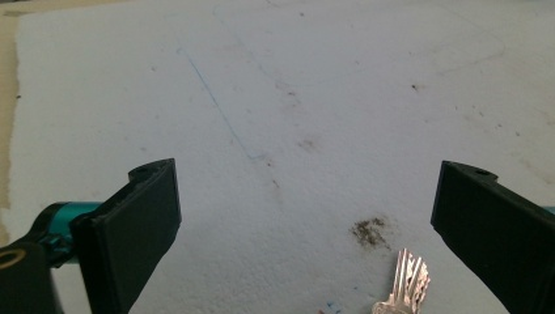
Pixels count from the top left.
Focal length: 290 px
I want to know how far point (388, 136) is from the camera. roughly 217 mm
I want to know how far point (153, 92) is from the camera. roughly 227 mm
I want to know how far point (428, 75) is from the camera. roughly 272 mm
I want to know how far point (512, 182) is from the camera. roughly 199 mm
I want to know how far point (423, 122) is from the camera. roughly 230 mm
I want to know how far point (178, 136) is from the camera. roughly 201 mm
